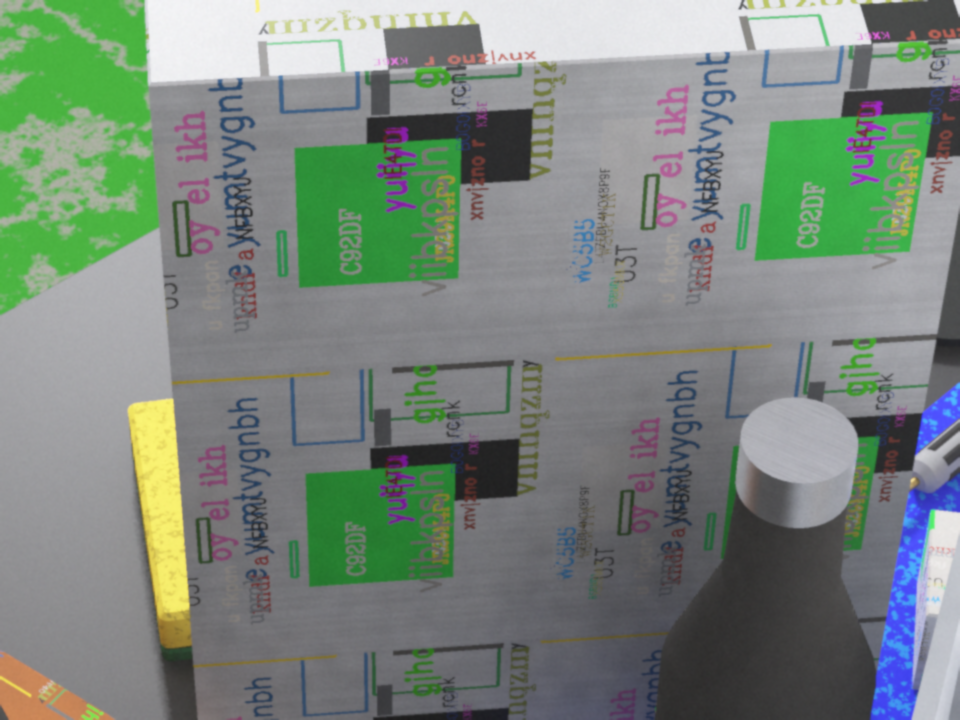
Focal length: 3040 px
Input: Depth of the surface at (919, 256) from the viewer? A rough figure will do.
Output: 0.82 metres
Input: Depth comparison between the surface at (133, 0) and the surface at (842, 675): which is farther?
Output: the surface at (133, 0)
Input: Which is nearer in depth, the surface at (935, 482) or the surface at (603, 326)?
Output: the surface at (603, 326)
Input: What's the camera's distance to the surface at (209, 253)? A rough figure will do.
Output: 0.80 metres
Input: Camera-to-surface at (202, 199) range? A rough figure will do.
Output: 0.78 metres
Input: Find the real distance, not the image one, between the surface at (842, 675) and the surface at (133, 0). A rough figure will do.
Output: 1.74 metres
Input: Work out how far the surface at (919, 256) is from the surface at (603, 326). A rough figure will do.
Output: 0.09 metres
